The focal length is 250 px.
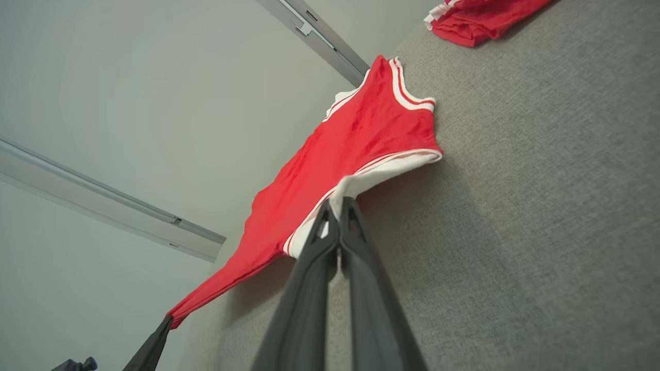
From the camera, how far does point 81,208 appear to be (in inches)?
32.46

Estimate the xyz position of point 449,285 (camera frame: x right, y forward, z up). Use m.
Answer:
(0.074, 0.155, -0.062)

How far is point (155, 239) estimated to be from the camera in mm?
917

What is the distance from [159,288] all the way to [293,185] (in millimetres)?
848

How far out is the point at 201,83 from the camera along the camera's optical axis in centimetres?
68.0

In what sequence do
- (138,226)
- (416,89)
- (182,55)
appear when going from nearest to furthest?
(416,89), (182,55), (138,226)

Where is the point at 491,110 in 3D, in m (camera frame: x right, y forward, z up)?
(0.116, 0.181, 0.052)

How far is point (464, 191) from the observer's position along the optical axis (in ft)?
0.559

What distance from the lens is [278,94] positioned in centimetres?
71.8

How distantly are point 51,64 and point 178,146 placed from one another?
345 mm

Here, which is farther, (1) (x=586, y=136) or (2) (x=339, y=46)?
(2) (x=339, y=46)

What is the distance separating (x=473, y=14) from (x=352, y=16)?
0.456 metres

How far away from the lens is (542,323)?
0.388 feet

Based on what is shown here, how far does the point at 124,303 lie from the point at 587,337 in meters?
1.169

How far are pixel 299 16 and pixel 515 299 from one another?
687 mm

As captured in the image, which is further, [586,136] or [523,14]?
[523,14]

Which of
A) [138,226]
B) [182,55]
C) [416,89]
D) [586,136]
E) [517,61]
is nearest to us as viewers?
[586,136]

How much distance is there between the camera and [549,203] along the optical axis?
0.433ft

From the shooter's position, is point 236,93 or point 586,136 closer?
point 586,136

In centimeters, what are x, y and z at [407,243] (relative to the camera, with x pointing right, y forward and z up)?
(5.8, 19.0, -4.5)

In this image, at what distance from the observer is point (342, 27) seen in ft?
2.048

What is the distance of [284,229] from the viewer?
326 mm

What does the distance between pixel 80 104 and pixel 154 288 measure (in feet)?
2.093
